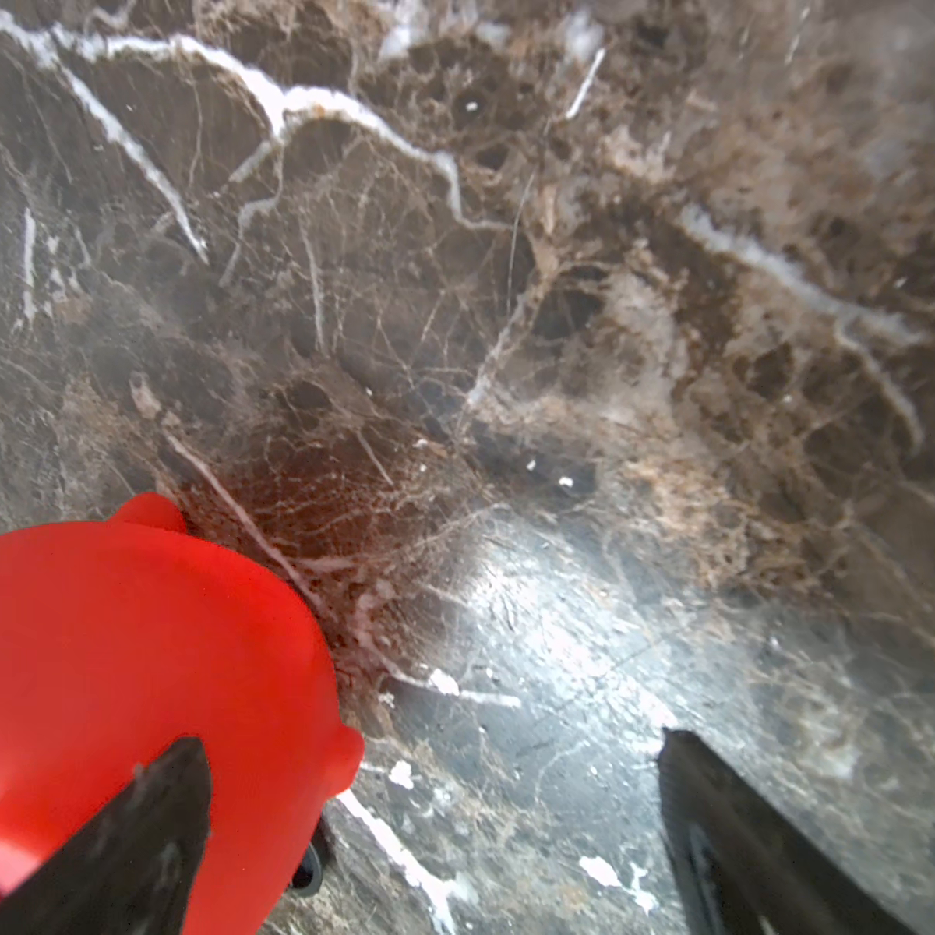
From the hand's current position, the red piggy bank is to the left.
Along the tool axis, the red piggy bank sits beyond the tool tip by 2 centimeters.
